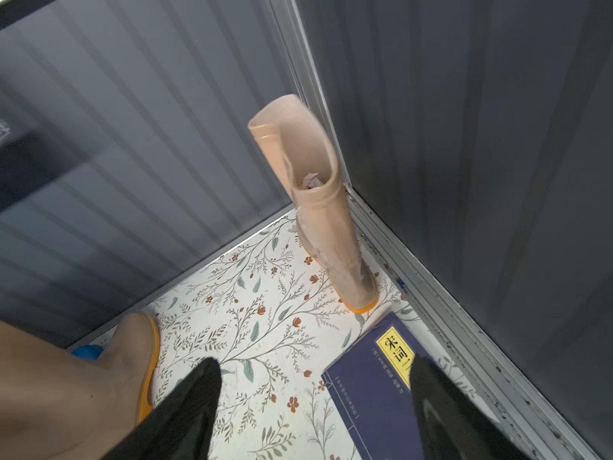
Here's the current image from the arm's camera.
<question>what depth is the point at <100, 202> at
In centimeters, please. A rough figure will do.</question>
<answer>The camera is 46 cm from the point at <100, 202>.</answer>
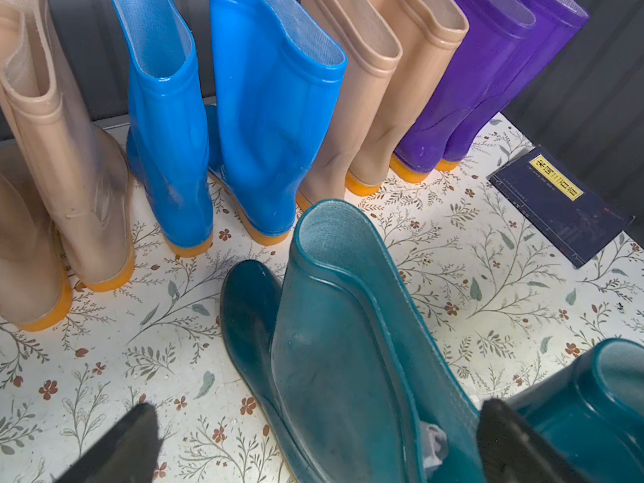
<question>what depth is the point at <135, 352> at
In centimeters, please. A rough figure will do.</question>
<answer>The camera is 40 cm from the point at <135, 352>.</answer>
